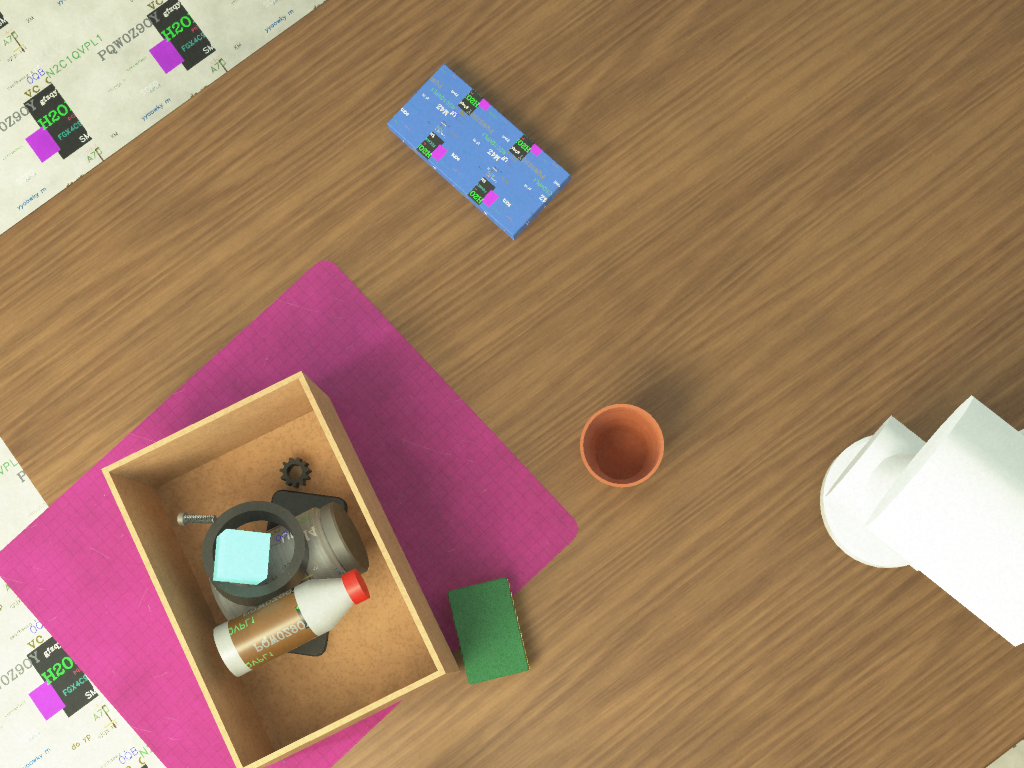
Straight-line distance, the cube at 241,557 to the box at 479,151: 0.48m.
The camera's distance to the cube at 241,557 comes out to 1.56m.
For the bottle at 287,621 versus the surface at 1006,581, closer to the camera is the surface at 1006,581.
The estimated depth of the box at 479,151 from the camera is 1.76m.
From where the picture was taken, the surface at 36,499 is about 2.41m away.
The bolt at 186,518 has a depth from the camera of 1.62m.
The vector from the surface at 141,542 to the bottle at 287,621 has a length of 0.15m.
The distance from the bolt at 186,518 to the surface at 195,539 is 0.11m.
